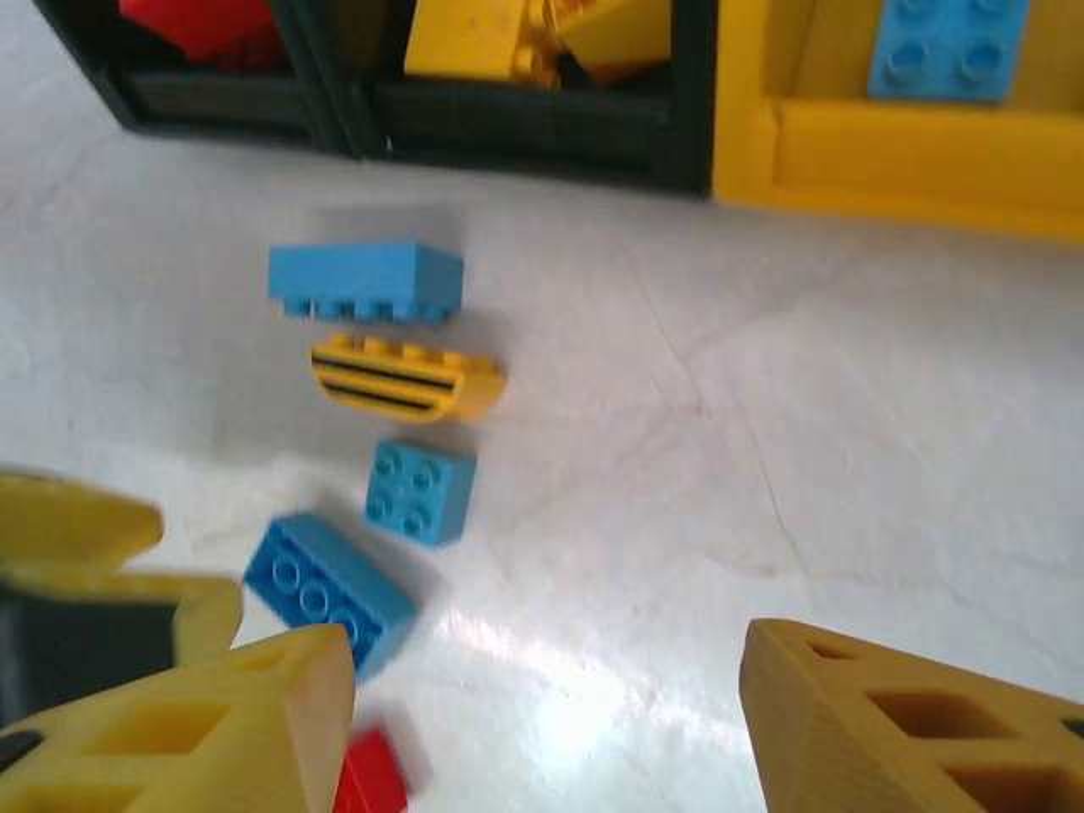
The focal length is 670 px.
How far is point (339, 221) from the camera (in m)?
0.266
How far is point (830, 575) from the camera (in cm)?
19.7
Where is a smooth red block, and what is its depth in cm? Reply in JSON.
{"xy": [370, 783], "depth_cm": 24.2}
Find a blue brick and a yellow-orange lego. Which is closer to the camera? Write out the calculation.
Blue brick: pixel (307, 571), depth ≈ 25.0 cm
Yellow-orange lego: pixel (403, 381), depth ≈ 21.9 cm
Comparison: 21.9 < 25.0
Answer: yellow-orange lego
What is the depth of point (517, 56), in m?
0.199
